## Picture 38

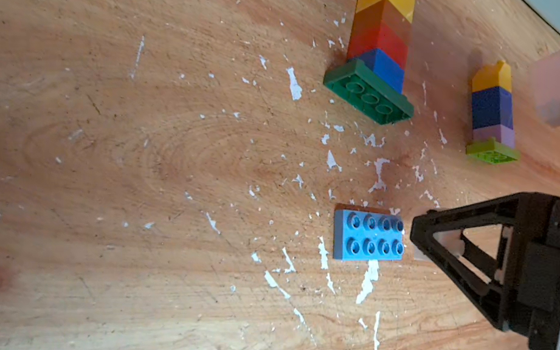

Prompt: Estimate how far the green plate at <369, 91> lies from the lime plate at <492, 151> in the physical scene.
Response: About 189 mm apart.

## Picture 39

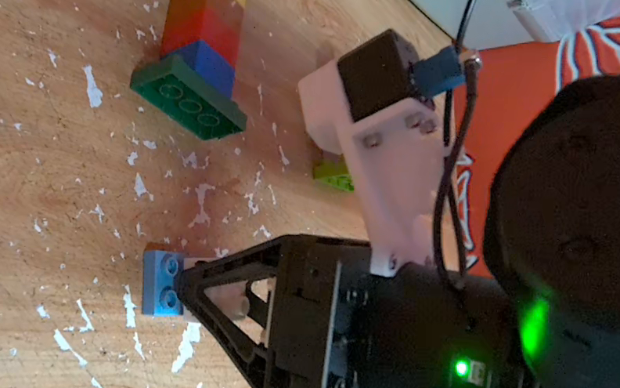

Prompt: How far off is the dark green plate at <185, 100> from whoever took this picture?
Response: Around 279 mm.

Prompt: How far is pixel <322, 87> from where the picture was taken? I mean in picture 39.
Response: I'd estimate 256 mm.

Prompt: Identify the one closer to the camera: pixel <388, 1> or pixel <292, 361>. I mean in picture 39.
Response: Pixel <292, 361> is closer to the camera.

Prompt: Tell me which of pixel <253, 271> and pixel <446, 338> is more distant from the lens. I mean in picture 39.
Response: Pixel <253, 271> is further.

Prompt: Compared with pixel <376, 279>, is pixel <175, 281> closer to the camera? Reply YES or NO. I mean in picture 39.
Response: NO

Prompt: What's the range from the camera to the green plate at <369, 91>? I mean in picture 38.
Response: Around 277 mm.

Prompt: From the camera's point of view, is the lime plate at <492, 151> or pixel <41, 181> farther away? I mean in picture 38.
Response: The lime plate at <492, 151> is more distant.

